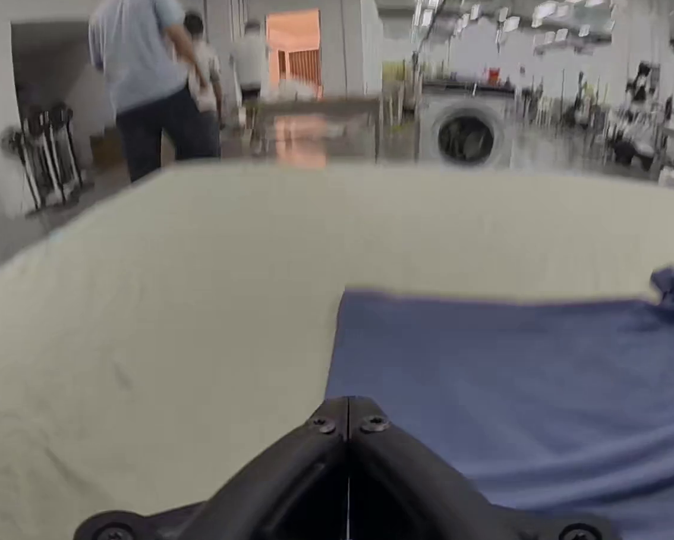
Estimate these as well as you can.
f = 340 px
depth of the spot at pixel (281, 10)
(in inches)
About 207.6 inches.
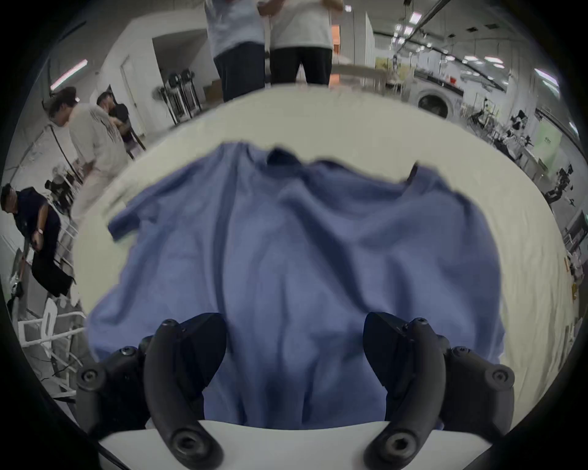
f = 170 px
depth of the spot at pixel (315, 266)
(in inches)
About 5.6 inches.
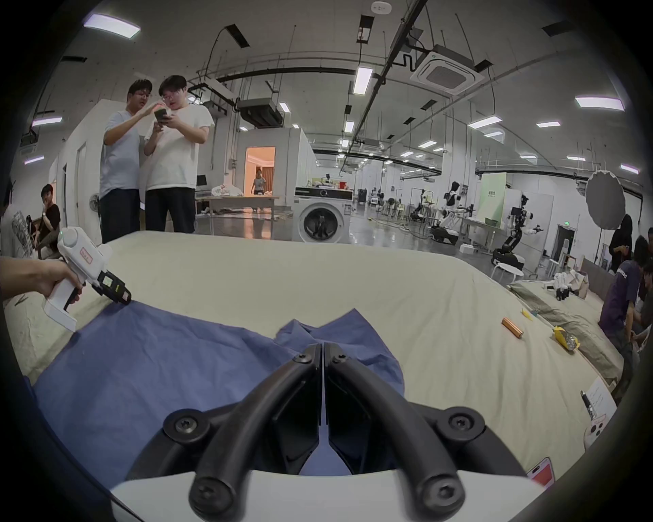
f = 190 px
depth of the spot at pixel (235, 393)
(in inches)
About 7.5 inches.
